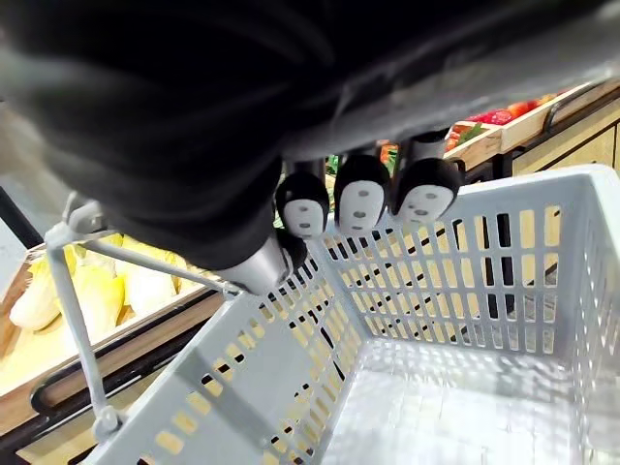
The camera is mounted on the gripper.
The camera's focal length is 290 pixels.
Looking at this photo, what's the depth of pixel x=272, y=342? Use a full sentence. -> The distance from the camera to pixel x=272, y=342 is 27.3 cm.
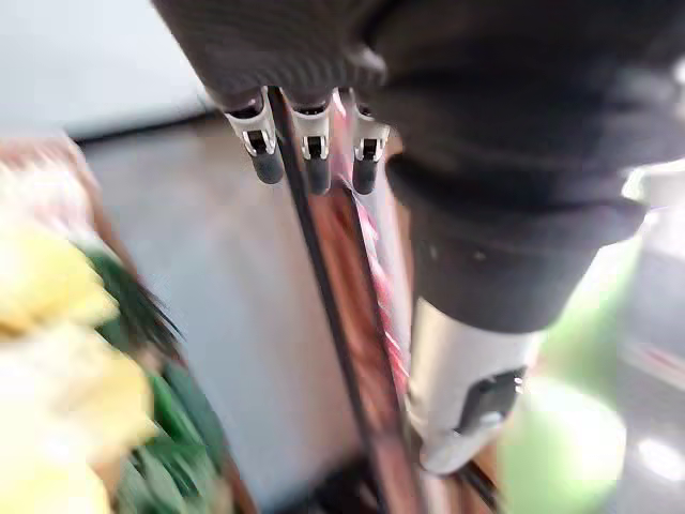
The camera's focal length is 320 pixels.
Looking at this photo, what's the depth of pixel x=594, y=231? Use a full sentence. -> The distance from the camera to pixel x=594, y=231 is 5.7 cm.
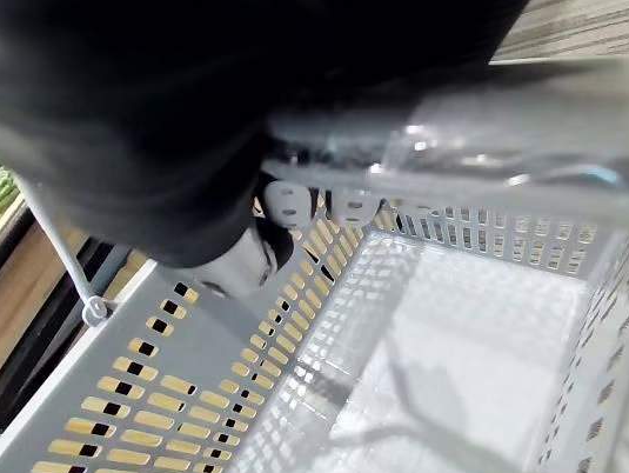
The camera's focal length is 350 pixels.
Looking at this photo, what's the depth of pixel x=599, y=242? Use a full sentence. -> The distance from the camera to pixel x=599, y=242 is 25.7 cm.
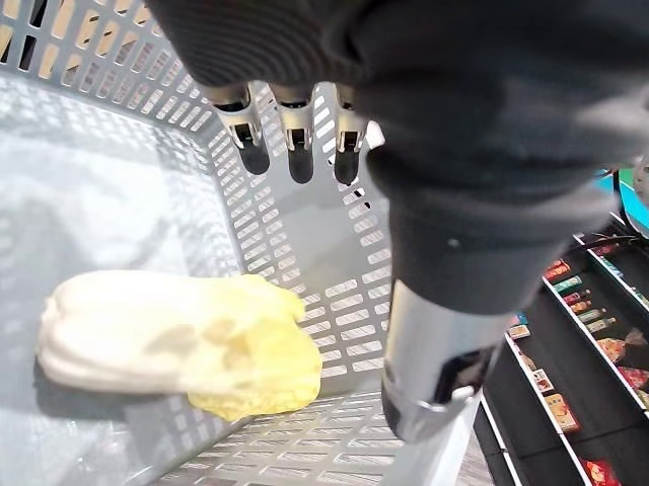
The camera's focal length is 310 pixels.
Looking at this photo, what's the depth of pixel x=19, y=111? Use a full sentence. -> The distance from the camera to pixel x=19, y=111 is 23.2 cm.
